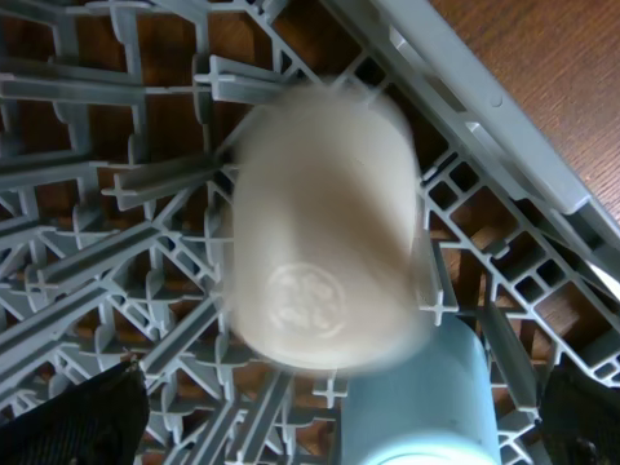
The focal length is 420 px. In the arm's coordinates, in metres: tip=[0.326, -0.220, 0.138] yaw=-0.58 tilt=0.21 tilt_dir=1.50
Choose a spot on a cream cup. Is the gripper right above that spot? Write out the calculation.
Cream cup: at (323, 233)
Where the gripper would land: (358, 304)
Error right in the image ≈ -0.011 m
Error up in the image ≈ 0.024 m
Image right, in the arm's axes = (cos(yaw), sin(yaw)) = (cos(-0.58), sin(-0.58)) = (0.836, -0.548)
Image up, in the arm's axes = (-sin(yaw), cos(yaw)) = (0.548, 0.836)
Move = error right × image right + error up × image up = -0.011 × (0.836, -0.548) + 0.024 × (0.548, 0.836) = (0.004, 0.026) m
Target = tip + move = (0.326, -0.220) + (0.004, 0.026) = (0.330, -0.194) m
Length of the move = √(0.004² + 0.026²) = 0.026 m
Lined up (within 0.02 m)? 0.026 ≥ 0.02, so no
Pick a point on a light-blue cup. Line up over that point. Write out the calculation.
Light-blue cup: at (419, 393)
Where the gripper would land: (358, 304)
Error right in the image ≈ 0.022 m
Error up in the image ≈ -0.039 m
Image right, in the arm's axes = (cos(yaw), sin(yaw)) = (cos(-0.58), sin(-0.58)) = (0.836, -0.548)
Image up, in the arm's axes = (-sin(yaw), cos(yaw)) = (0.548, 0.836)
Move = error right × image right + error up × image up = 0.022 × (0.836, -0.548) + (-0.039) × (0.548, 0.836) = (-0.003, -0.045) m
Target = tip + move = (0.326, -0.220) + (-0.003, -0.045) = (0.323, -0.265) m
Length of the move = √((-0.003)² + (-0.045)²) = 0.045 m
Lined up before the move (within 0.02 m)? 0.045 ≥ 0.02, so no
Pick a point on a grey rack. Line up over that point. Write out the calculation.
Grey rack: at (52, 194)
Where the gripper would land: (358, 304)
Error right in the image ≈ -0.185 m
Error up in the image ≈ 0.019 m
Image right, in the arm's axes = (cos(yaw), sin(yaw)) = (cos(-0.58), sin(-0.58)) = (0.836, -0.548)
Image up, in the arm's axes = (-sin(yaw), cos(yaw)) = (0.548, 0.836)
Move = error right × image right + error up × image up = -0.185 × (0.836, -0.548) + 0.019 × (0.548, 0.836) = (-0.144, 0.117) m
Target = tip + move = (0.326, -0.220) + (-0.144, 0.117) = (0.182, -0.103) m
Length of the move = √((-0.144)² + 0.117²) = 0.186 m
Lined up before the move (within 0.02 m)? 0.186 ≥ 0.02, so no
